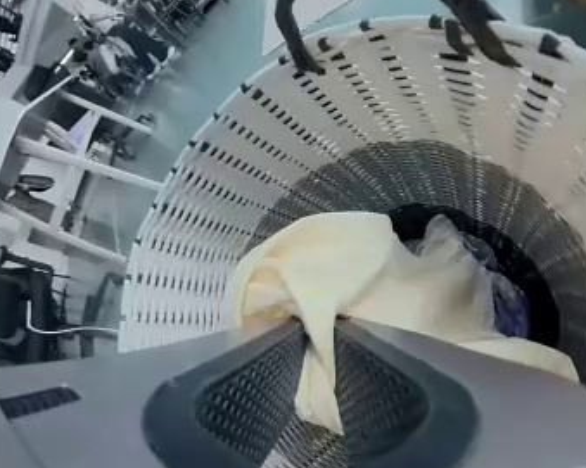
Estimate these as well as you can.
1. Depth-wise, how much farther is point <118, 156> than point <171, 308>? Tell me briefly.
Roughly 175.0 cm.
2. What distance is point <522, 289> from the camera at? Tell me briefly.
I'd estimate 28.9 cm.
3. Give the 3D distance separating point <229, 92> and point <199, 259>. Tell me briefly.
That's roughly 111.6 cm.
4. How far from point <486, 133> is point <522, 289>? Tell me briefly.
It comes to 28.3 cm.
